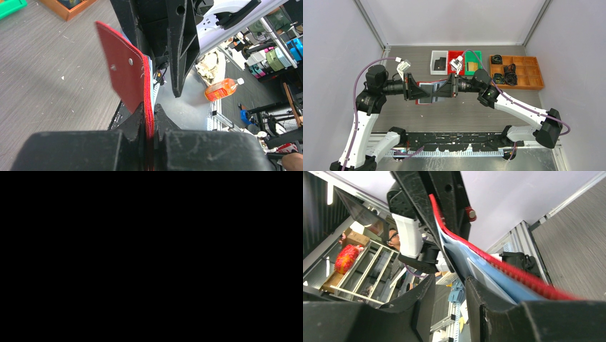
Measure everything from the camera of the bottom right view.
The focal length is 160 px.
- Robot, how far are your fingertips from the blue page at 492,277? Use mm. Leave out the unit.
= 53
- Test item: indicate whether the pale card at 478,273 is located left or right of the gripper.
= right
